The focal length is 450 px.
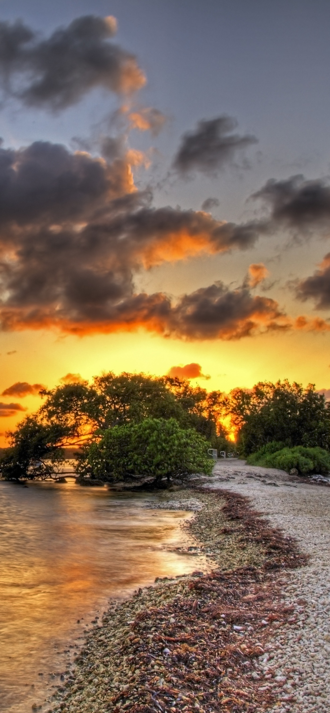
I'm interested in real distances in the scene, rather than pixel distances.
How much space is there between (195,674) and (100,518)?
13354 millimetres

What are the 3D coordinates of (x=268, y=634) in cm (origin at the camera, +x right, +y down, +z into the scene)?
(121, 328, 534)

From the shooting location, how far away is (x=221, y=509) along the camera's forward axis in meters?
17.0

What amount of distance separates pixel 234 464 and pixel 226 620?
123ft

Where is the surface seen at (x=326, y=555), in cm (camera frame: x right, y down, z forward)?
(311, 384, 874)

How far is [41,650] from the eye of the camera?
588cm

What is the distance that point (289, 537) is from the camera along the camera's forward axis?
10891mm

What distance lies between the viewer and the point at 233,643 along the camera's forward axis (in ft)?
17.0

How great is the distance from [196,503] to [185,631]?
48.8 feet

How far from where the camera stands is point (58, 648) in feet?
19.4

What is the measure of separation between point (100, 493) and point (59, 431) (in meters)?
9.40

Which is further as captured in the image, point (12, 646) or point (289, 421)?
point (289, 421)

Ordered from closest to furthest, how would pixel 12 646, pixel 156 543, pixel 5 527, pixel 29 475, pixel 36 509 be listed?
pixel 12 646
pixel 156 543
pixel 5 527
pixel 36 509
pixel 29 475

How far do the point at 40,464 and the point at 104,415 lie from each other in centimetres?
708

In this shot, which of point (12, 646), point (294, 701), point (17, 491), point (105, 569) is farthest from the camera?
point (17, 491)

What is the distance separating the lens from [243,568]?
8.48 metres

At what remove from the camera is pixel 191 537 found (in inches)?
494

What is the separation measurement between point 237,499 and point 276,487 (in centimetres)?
543

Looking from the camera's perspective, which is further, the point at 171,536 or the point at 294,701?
the point at 171,536

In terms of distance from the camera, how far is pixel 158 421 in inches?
1148

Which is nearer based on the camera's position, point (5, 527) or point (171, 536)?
point (171, 536)

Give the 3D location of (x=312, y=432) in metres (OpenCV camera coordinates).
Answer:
(12.84, 6.63, 39.53)

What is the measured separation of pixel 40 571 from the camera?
9.93 m
